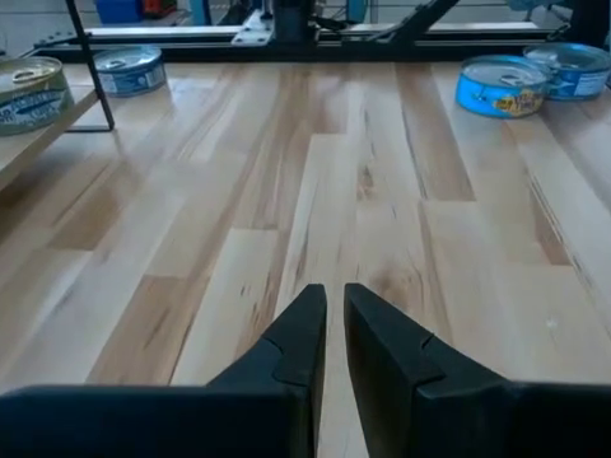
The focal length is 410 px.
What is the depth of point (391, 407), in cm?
6.8
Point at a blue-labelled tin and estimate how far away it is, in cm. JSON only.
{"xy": [503, 80], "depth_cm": 39.5}
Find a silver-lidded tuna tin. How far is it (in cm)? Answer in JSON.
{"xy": [579, 62], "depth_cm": 41.9}
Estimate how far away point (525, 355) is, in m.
0.205
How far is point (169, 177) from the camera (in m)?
0.347
